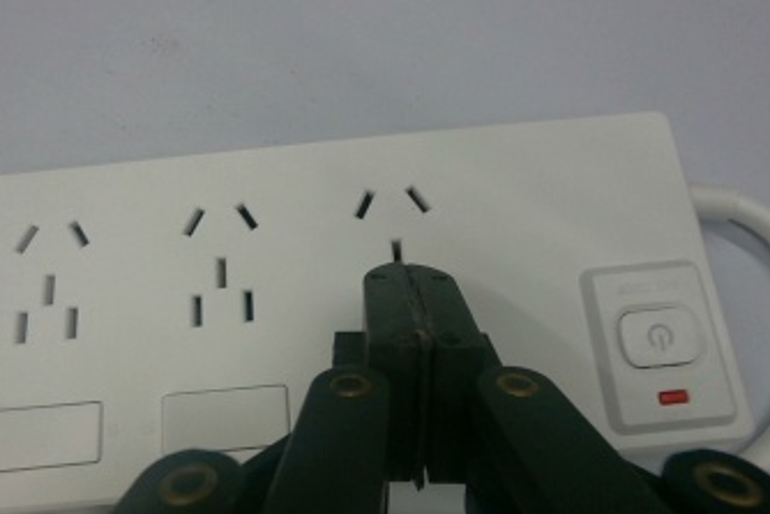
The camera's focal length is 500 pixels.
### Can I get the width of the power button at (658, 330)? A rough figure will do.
18 mm

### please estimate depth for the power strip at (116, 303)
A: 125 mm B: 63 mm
A

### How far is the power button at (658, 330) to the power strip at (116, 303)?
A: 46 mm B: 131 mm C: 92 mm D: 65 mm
B

